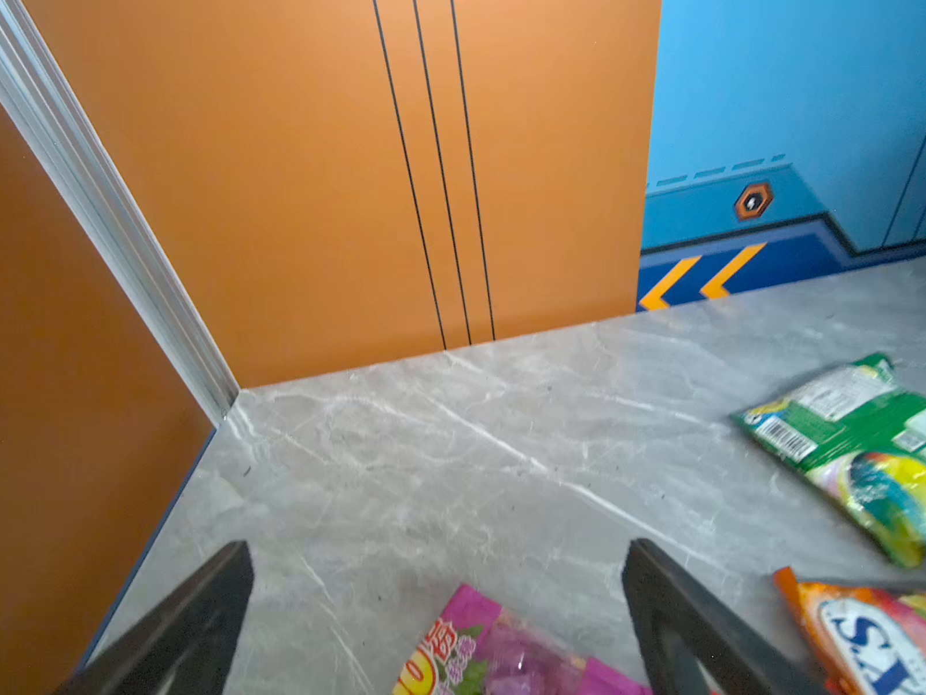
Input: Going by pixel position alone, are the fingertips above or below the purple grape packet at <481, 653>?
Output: above
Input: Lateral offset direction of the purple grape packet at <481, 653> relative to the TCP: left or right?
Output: right
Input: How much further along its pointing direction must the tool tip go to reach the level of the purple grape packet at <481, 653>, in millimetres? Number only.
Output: 55
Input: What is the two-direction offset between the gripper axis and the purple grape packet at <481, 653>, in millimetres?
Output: right: 24, down: 146
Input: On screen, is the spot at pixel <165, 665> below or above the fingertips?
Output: below
